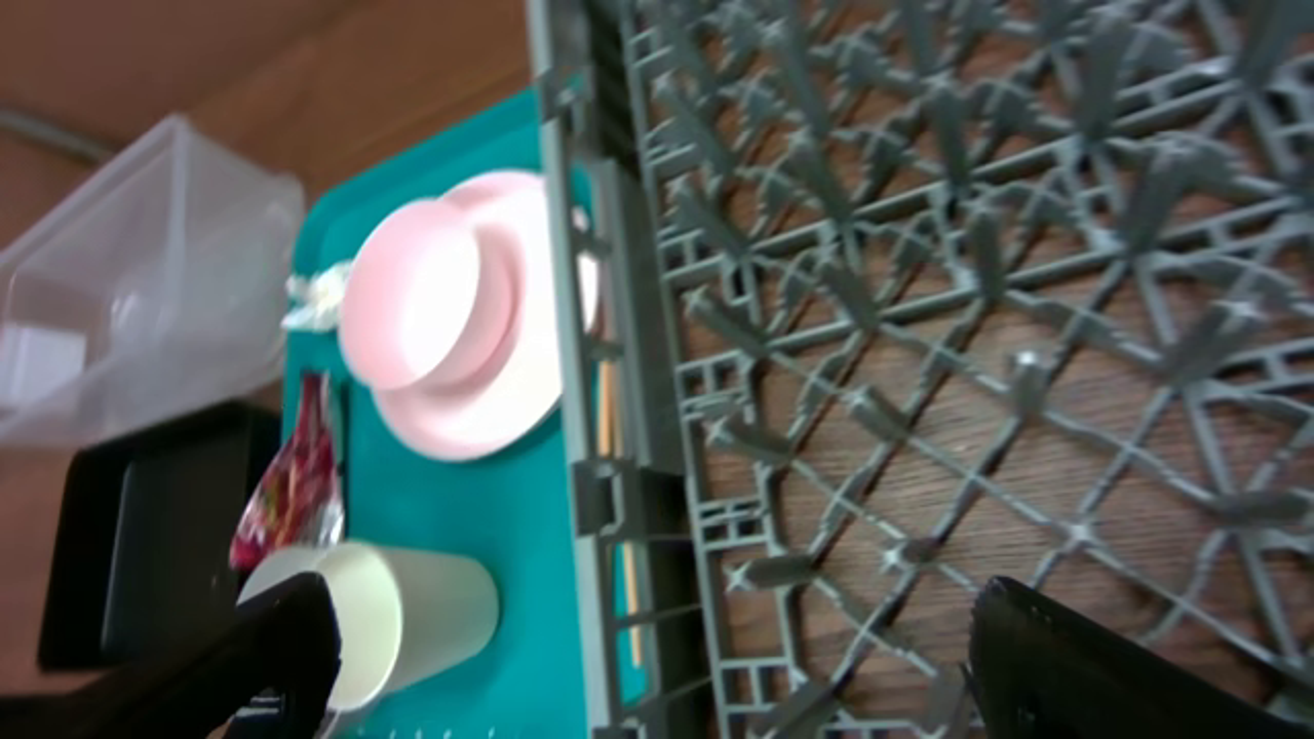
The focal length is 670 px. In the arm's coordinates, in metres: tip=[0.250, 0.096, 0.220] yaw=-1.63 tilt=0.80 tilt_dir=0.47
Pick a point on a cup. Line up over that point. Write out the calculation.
Cup: at (401, 614)
Going straight down, the gripper lands at: (885, 557)
Offset right in the image ≈ -0.208 m
Offset up in the image ≈ -0.029 m
Image right, in the arm's axes = (cos(yaw), sin(yaw)) = (cos(-1.63), sin(-1.63)) = (-0.059, -0.998)
Image up, in the arm's axes = (-sin(yaw), cos(yaw)) = (0.998, -0.059)
Move = offset right × image right + offset up × image up = -0.208 × (-0.059, -0.998) + (-0.029) × (0.998, -0.059) = (-0.017, 0.209) m
New position = tip + move = (0.250, 0.096) + (-0.017, 0.209) = (0.233, 0.305) m
Distance to move = √((-0.017)² + 0.209²) = 0.210 m
Lined up to begin with (within 0.02 m)? 0.210 ≥ 0.02, so no
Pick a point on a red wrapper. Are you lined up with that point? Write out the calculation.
Red wrapper: at (278, 477)
Going straight down, the gripper lands at: (885, 557)
Offset right in the image ≈ -0.380 m
Offset up in the image ≈ 0.042 m
Image right, in the arm's axes = (cos(yaw), sin(yaw)) = (cos(-1.63), sin(-1.63)) = (-0.059, -0.998)
Image up, in the arm's axes = (-sin(yaw), cos(yaw)) = (0.998, -0.059)
Move = offset right × image right + offset up × image up = -0.380 × (-0.059, -0.998) + 0.042 × (0.998, -0.059) = (0.064, 0.377) m
New position = tip + move = (0.250, 0.096) + (0.064, 0.377) = (0.314, 0.473) m
Distance to move = √(0.064² + 0.377²) = 0.382 m
Lined up (within 0.02 m)? 0.382 ≥ 0.02, so no
